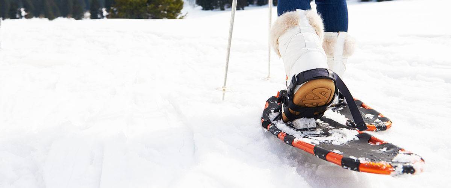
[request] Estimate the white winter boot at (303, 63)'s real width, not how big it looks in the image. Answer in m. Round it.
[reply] About 0.10 meters
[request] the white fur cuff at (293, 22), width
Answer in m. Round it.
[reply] About 0.14 meters
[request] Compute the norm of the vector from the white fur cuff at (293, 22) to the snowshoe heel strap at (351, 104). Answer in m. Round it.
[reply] About 0.26 meters
